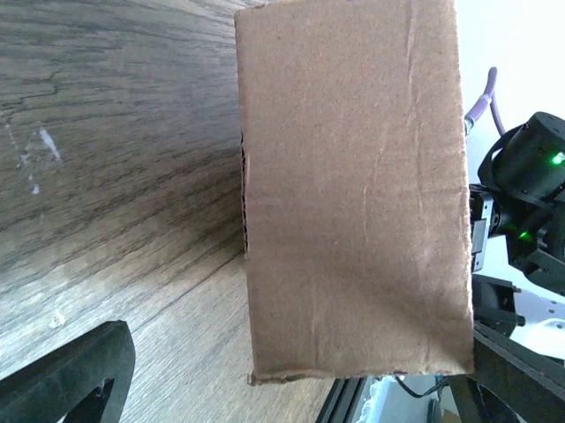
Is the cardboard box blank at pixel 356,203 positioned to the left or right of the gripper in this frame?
Right
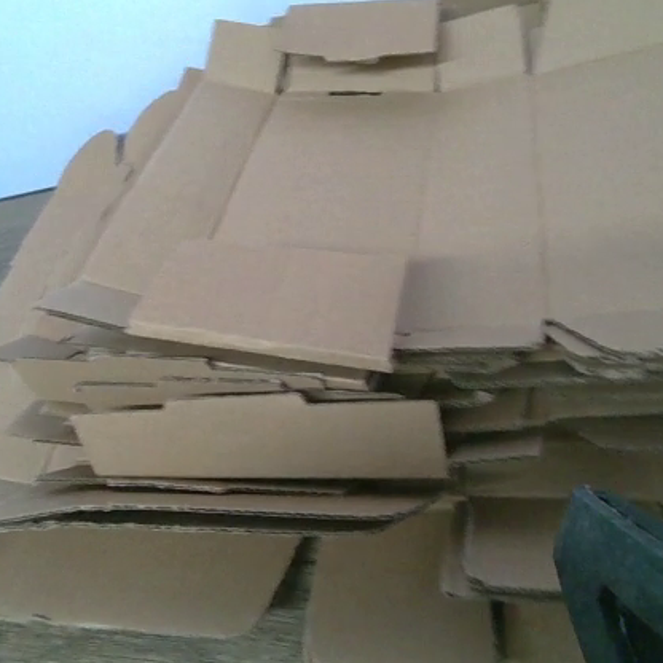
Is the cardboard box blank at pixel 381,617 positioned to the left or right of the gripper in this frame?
Right
